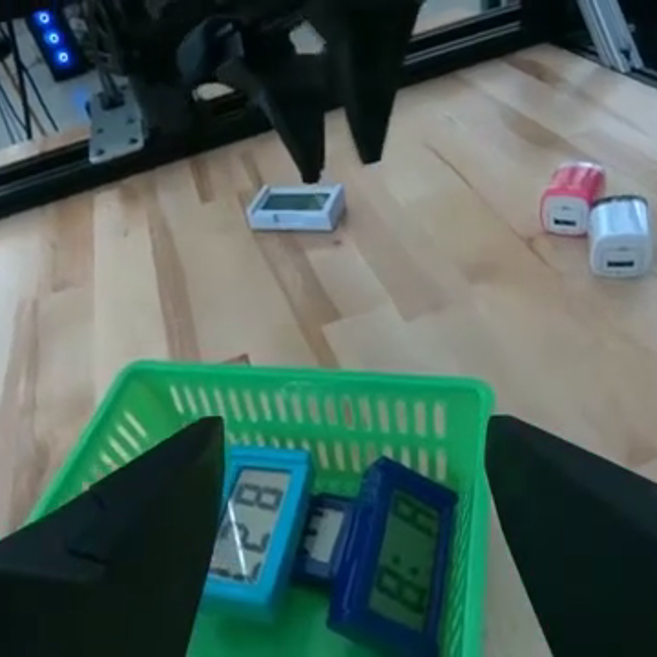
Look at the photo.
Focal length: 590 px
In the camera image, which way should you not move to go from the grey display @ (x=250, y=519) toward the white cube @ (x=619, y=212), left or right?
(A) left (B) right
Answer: (A)
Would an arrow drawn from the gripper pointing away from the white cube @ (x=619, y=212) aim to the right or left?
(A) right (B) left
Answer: (B)
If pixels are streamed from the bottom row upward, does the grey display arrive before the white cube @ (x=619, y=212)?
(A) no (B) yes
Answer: (B)
